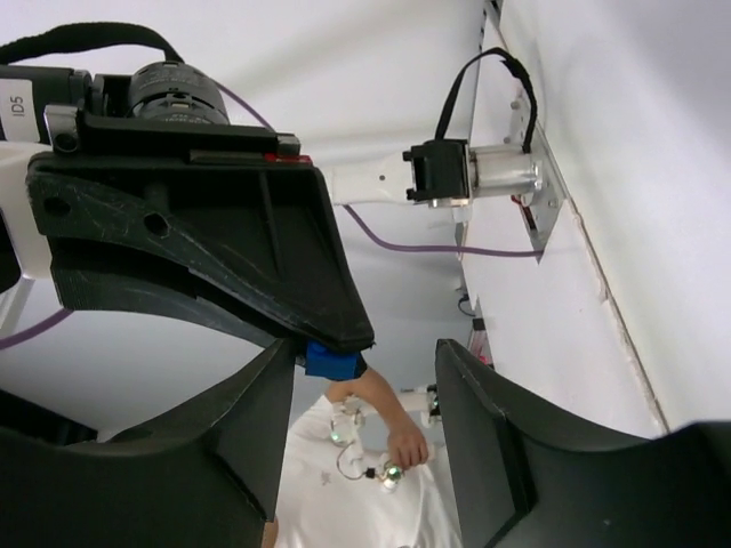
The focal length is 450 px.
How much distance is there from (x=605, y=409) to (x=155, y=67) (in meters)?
0.48

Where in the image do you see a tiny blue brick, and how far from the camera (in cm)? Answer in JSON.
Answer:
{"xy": [334, 364], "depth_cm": 14.7}

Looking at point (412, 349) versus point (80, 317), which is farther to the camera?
point (412, 349)

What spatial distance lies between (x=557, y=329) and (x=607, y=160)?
228mm

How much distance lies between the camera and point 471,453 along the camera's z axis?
3.95 inches

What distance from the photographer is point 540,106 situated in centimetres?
55.1

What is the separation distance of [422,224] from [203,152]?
104.7 cm

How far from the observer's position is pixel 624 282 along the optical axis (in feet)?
1.30

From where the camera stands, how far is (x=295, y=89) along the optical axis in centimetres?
86.6

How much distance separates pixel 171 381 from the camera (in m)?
1.85

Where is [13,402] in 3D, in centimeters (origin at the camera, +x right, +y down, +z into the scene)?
(-151.7, 51.7, 186.9)

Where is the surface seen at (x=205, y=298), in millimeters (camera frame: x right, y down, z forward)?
(-62, 7, 164)

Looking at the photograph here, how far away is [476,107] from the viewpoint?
852mm

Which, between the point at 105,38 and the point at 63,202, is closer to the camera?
the point at 63,202

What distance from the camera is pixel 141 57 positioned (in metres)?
0.78

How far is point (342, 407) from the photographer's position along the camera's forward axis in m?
1.09

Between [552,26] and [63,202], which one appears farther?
[552,26]

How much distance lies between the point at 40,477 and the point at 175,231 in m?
0.12

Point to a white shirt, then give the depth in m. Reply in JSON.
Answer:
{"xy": [354, 516], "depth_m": 1.005}
